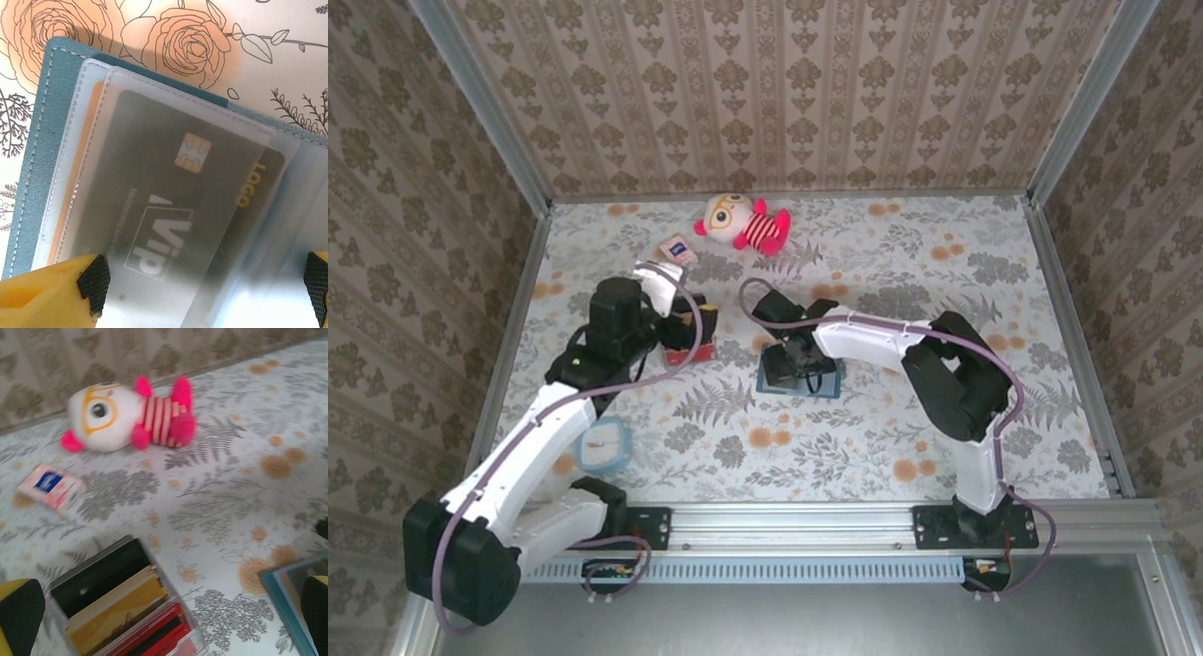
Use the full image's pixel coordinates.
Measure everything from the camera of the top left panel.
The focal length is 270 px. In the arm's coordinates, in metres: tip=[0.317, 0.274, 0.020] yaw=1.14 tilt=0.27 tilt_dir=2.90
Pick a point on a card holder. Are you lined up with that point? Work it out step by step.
Card holder: at (31, 157)
Going straight down, the gripper lands at: (207, 265)
Offset right in the image ≈ -0.059 m
Offset up in the image ≈ 0.039 m
Image right, in the arm's axes = (cos(yaw), sin(yaw)) = (cos(1.14), sin(1.14)) = (0.418, 0.909)
Image up, in the arm's axes = (-sin(yaw), cos(yaw)) = (-0.909, 0.418)
Move = offset right × image right + offset up × image up = -0.059 × (0.418, 0.909) + 0.039 × (-0.909, 0.418) = (-0.060, -0.037) m
Goal = tip + move = (0.317, 0.274) + (-0.060, -0.037) = (0.257, 0.237) m
Length of the move = √((-0.060)² + (-0.037)²) = 0.070 m
Lined up (within 0.02 m)? 0.070 ≥ 0.02, so no
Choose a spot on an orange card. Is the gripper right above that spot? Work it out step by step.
Orange card: at (87, 131)
Going straight down, the gripper lands at: (207, 265)
Offset right in the image ≈ -0.036 m
Offset up in the image ≈ 0.048 m
Image right, in the arm's axes = (cos(yaw), sin(yaw)) = (cos(1.14), sin(1.14)) = (0.418, 0.909)
Image up, in the arm's axes = (-sin(yaw), cos(yaw)) = (-0.909, 0.418)
Move = offset right × image right + offset up × image up = -0.036 × (0.418, 0.909) + 0.048 × (-0.909, 0.418) = (-0.059, -0.013) m
Goal = tip + move = (0.317, 0.274) + (-0.059, -0.013) = (0.258, 0.261) m
Length of the move = √((-0.059)² + (-0.013)²) = 0.060 m
Lined up (within 0.02 m)? 0.060 ≥ 0.02, so no
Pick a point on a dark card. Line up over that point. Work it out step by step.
Dark card: at (182, 212)
Going straight down, the gripper lands at: (207, 265)
Offset right in the image ≈ -0.008 m
Offset up in the image ≈ 0.022 m
Image right, in the arm's axes = (cos(yaw), sin(yaw)) = (cos(1.14), sin(1.14)) = (0.418, 0.909)
Image up, in the arm's axes = (-sin(yaw), cos(yaw)) = (-0.909, 0.418)
Move = offset right × image right + offset up × image up = -0.008 × (0.418, 0.909) + 0.022 × (-0.909, 0.418) = (-0.023, 0.002) m
Goal = tip + move = (0.317, 0.274) + (-0.023, 0.002) = (0.294, 0.276) m
Length of the move = √((-0.023)² + 0.002²) = 0.023 m
Already lined up (within 0.02 m)? 0.023 ≥ 0.02, so no
